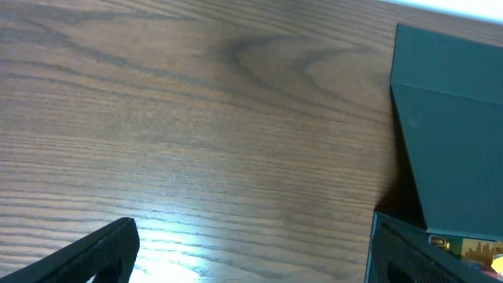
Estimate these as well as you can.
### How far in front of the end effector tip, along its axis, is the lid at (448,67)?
Projected onto the approach axis, the distance from the fingertips to the lid at (448,67) comes to 27.6 cm.

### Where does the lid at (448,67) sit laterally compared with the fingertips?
The horizontal offset in the image from the tool tip to the lid at (448,67) is 25.9 cm to the right.

